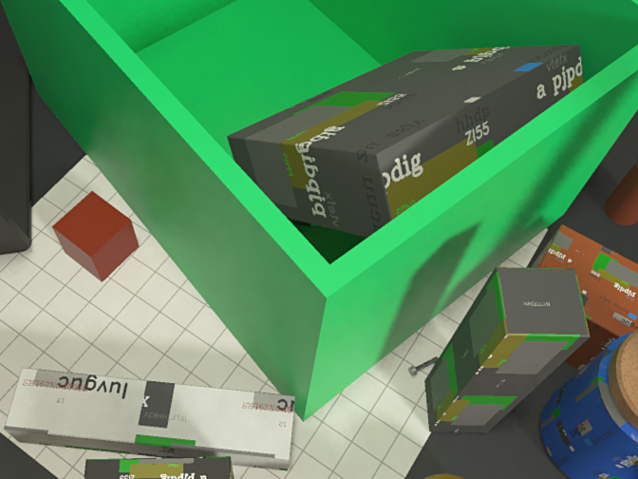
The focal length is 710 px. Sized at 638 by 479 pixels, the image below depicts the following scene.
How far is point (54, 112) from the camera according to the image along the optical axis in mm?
652

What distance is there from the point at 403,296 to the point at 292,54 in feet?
1.151

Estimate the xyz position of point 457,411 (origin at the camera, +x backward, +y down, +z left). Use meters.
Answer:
(-0.489, 0.118, -0.094)

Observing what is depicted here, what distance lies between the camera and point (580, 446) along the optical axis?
48.5cm

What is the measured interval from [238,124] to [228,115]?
14mm

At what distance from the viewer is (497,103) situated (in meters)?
0.458

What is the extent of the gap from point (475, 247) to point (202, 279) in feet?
0.666

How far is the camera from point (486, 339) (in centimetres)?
40.1

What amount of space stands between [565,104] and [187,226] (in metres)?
0.251

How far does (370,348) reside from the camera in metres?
0.500

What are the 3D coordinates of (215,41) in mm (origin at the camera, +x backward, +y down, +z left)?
(-713, -200, 105)

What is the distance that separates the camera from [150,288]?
1.890 ft

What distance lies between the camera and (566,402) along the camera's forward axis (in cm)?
49.7

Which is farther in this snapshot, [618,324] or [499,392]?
[618,324]

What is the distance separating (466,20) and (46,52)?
33.6 cm

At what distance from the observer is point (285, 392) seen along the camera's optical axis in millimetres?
525

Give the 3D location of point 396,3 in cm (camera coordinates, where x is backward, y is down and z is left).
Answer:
(-64.1, -21.2, -6.9)

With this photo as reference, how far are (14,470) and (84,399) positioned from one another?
7.8cm

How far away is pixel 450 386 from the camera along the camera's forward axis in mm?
476
